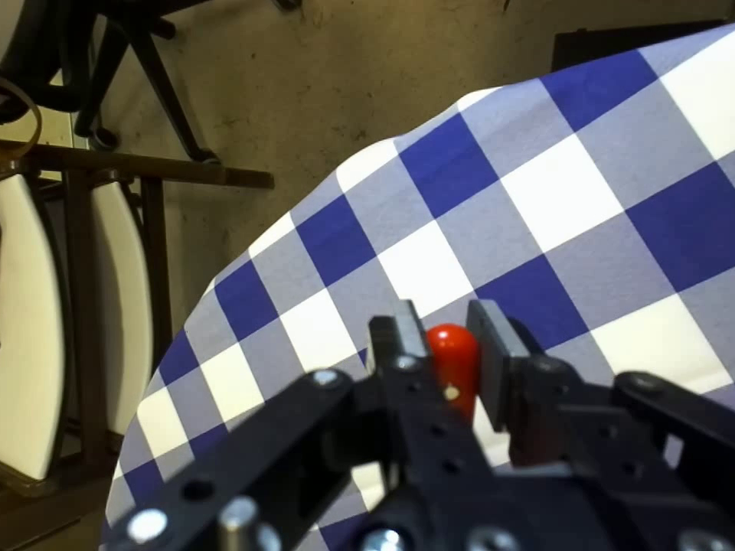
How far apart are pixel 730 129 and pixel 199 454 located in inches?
14.87

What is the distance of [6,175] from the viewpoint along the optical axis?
752 mm

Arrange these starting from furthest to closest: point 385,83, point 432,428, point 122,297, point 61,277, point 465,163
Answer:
1. point 385,83
2. point 122,297
3. point 61,277
4. point 465,163
5. point 432,428

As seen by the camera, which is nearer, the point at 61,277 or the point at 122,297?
the point at 61,277

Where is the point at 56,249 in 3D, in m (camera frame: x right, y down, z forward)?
(-0.426, -0.036, 0.747)

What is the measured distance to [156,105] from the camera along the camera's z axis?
1.425 m

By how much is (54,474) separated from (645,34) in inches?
43.13

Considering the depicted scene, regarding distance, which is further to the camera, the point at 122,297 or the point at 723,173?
the point at 122,297

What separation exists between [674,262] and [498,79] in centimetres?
84.9

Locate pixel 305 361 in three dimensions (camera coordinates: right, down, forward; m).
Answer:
(-0.040, 0.056, 0.361)

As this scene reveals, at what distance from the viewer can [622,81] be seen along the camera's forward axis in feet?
0.881

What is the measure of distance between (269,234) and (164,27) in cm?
124.4

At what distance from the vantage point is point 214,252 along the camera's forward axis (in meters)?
1.358

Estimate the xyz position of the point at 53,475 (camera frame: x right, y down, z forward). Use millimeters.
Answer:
(-439, 280, 762)

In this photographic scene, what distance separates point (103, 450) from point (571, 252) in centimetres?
83.7

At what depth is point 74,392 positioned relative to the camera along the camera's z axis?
0.849 m

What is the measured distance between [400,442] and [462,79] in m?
1.053

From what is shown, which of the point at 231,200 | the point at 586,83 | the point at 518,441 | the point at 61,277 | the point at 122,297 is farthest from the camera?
the point at 231,200

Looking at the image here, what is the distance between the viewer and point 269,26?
1.255 meters

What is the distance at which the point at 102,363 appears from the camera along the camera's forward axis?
898 millimetres

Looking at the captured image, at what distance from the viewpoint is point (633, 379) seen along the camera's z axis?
12.6 cm

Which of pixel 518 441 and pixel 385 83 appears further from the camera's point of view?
pixel 385 83

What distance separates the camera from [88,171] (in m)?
0.863
